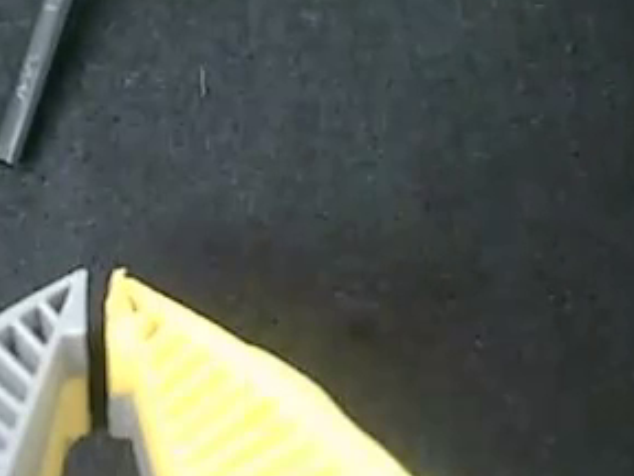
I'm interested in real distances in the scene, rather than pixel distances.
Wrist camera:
- Compute the norm of the vector from the spot at pixel (630, 89) to the spot at pixel (78, 20).
- About 3.2 in
- How far away does the spot at pixel (483, 153) sit from the point where this was shot?
- About 5.9 in
- Depth to the spot at pixel (183, 243), please.
- About 5.7 in
- Please report the distance between the lens and the spot at pixel (78, 20).
- About 5.8 in
- How far back from the lens is the spot at pixel (75, 197)?
- About 5.7 in
